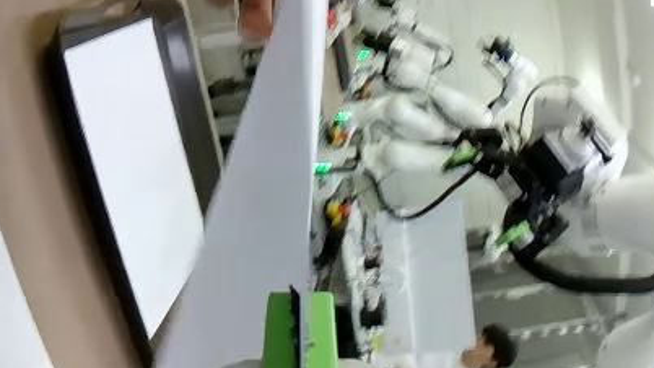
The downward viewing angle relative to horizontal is 10°.
